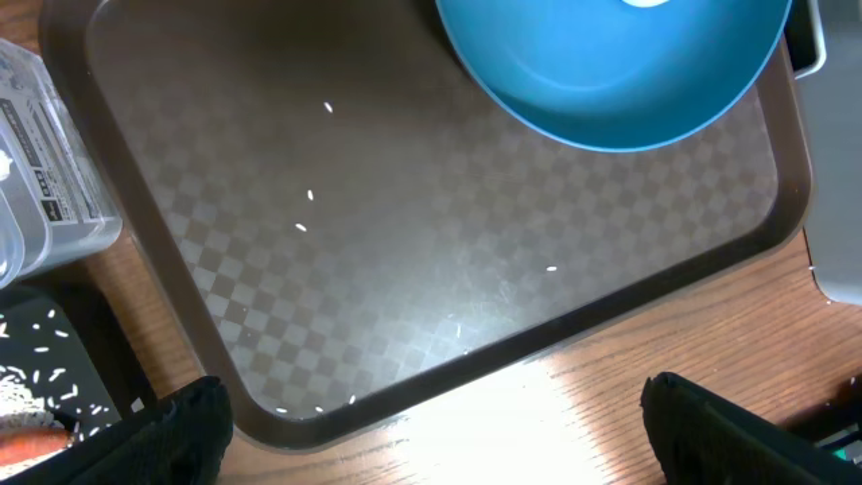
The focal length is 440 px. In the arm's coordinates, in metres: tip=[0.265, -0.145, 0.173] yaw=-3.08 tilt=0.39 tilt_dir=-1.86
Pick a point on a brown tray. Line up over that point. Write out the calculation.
Brown tray: at (364, 295)
Going straight down, the gripper lands at: (391, 271)
Error right in the image ≈ -0.017 m
Error up in the image ≈ -0.015 m
Image right, in the arm's axes = (cos(yaw), sin(yaw)) = (cos(-3.08), sin(-3.08)) = (-0.998, -0.062)
Image up, in the arm's axes = (-sin(yaw), cos(yaw)) = (0.062, -0.998)
Move = error right × image right + error up × image up = -0.017 × (-0.998, -0.062) + (-0.015) × (0.062, -0.998) = (0.016, 0.016) m
New position = tip + move = (0.265, -0.145) + (0.016, 0.016) = (0.281, -0.129) m
Distance to move = √(0.016² + 0.016²) = 0.023 m
Lined up before the move (within 0.02 m)? 0.023 ≥ 0.02, so no
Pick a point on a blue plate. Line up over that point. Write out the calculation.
Blue plate: at (617, 74)
Going straight down, the gripper lands at: (391, 271)
Error right in the image ≈ 0.142 m
Error up in the image ≈ 0.125 m
Image right, in the arm's axes = (cos(yaw), sin(yaw)) = (cos(-3.08), sin(-3.08)) = (-0.998, -0.062)
Image up, in the arm's axes = (-sin(yaw), cos(yaw)) = (0.062, -0.998)
Move = error right × image right + error up × image up = 0.142 × (-0.998, -0.062) + 0.125 × (0.062, -0.998) = (-0.134, -0.134) m
New position = tip + move = (0.265, -0.145) + (-0.134, -0.134) = (0.131, -0.279) m
Distance to move = √((-0.134)² + (-0.134)²) = 0.190 m
Lined up before the move (within 0.02 m)? 0.190 ≥ 0.02, so no
